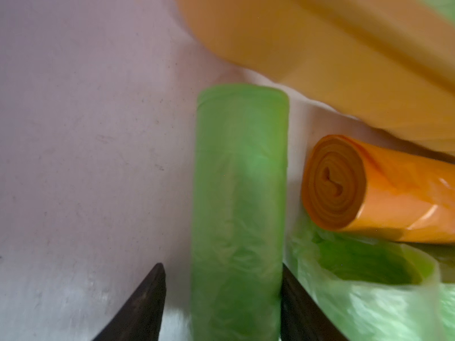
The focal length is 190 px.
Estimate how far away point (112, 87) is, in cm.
9.3
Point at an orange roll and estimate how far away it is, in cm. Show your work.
Location: (377, 192)
Opposite edges: (391, 240), (405, 153)
Span in pixels = √((405 − 391)² + (240 − 153)²) = 88 px
Physical span ≈ 4.0 cm
Depth = focal length × physical span / span in pixels = 190 × 4.0 / 88 = 8.6 cm
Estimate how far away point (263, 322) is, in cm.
7.2
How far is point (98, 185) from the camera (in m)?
0.09
